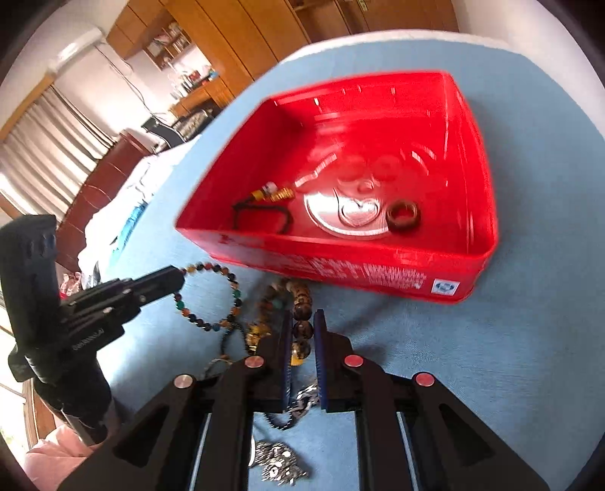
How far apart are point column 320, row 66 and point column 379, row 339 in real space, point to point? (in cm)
67.6
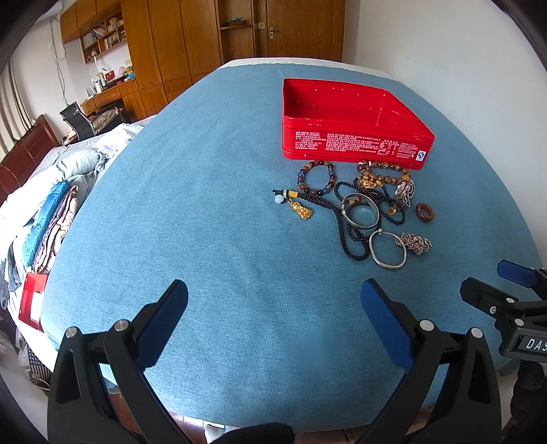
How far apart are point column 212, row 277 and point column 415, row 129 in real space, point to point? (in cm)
34.3
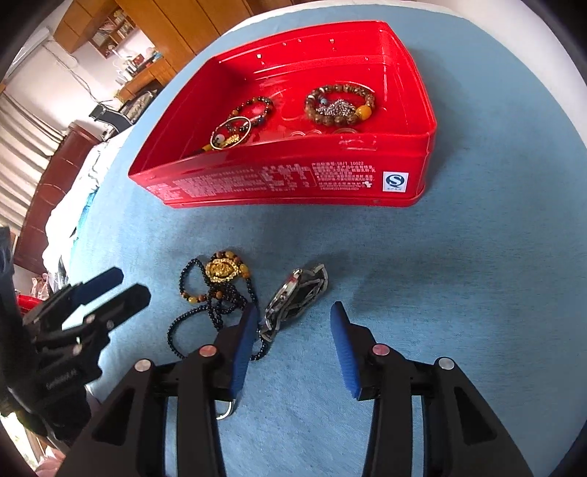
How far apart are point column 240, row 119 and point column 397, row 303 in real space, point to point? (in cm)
23.9
